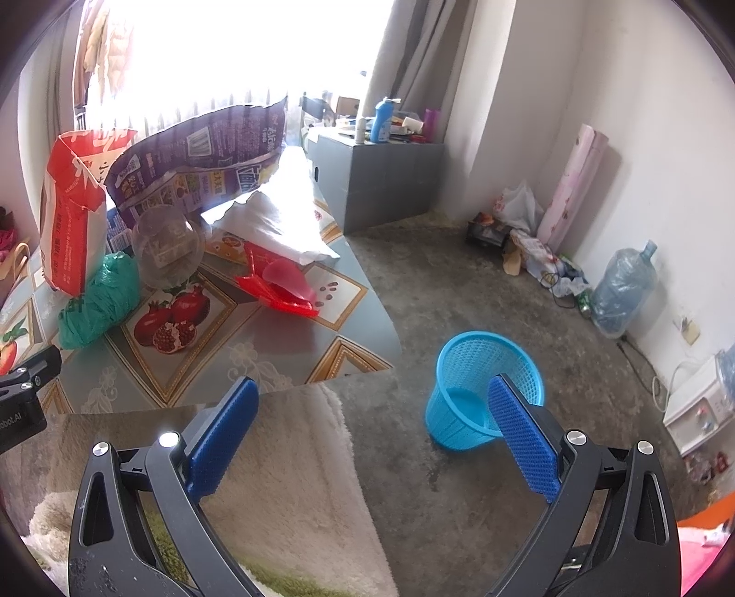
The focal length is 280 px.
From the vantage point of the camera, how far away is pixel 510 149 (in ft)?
3.794

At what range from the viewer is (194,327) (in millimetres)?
199

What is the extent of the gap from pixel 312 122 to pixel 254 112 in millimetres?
2106

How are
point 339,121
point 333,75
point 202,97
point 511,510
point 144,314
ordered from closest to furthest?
point 144,314
point 511,510
point 339,121
point 333,75
point 202,97

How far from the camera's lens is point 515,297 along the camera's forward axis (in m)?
1.057

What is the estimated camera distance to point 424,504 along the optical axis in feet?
1.653

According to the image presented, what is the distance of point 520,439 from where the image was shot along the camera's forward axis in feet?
0.256

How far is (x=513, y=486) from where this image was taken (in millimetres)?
535

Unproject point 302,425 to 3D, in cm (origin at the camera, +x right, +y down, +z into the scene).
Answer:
(-6.6, 11.0, 23.1)

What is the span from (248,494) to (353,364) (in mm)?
140

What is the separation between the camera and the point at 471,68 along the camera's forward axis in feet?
3.145

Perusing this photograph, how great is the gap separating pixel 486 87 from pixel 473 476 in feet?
4.804

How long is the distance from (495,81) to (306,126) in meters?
1.555

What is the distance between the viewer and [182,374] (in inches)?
6.63

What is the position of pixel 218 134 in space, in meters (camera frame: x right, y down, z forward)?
(-0.148, -0.159, 0.203)

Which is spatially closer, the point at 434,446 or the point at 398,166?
the point at 434,446

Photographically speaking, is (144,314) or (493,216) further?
(493,216)
